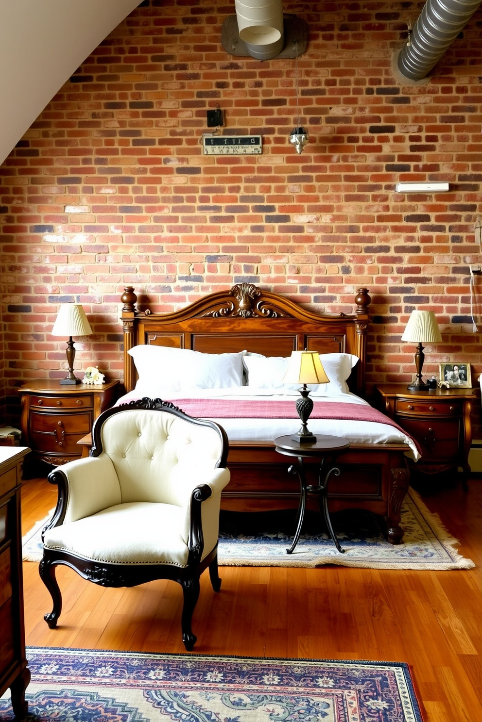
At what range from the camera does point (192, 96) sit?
5188 millimetres

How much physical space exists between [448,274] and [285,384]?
1.73 meters

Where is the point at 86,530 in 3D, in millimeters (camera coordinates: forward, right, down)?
(2684, -677, 740)

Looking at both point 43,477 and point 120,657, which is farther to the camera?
point 43,477

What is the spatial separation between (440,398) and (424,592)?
6.34 feet

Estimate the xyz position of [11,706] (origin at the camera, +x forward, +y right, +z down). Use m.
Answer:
(2.20, -0.82, 1.24)

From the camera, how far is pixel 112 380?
540cm

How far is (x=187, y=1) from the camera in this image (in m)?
5.13

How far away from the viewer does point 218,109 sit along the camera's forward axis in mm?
5160

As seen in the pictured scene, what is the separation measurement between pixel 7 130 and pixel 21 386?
2.11 m

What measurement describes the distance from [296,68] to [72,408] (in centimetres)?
335

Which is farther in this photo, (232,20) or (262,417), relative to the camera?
(232,20)

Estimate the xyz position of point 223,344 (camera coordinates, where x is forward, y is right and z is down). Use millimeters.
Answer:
(5238, -147, -143)

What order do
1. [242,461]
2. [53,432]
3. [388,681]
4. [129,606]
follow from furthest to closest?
[53,432]
[242,461]
[129,606]
[388,681]

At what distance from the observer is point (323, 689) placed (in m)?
2.30

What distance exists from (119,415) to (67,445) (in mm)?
1896

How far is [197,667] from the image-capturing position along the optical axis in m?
2.44

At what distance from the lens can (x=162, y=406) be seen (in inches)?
126

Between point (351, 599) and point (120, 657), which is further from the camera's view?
point (351, 599)

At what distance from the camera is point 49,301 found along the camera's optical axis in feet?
17.7

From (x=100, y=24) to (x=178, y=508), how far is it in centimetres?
406

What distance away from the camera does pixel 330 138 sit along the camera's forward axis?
16.9 ft

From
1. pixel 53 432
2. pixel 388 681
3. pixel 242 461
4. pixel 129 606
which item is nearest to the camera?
pixel 388 681
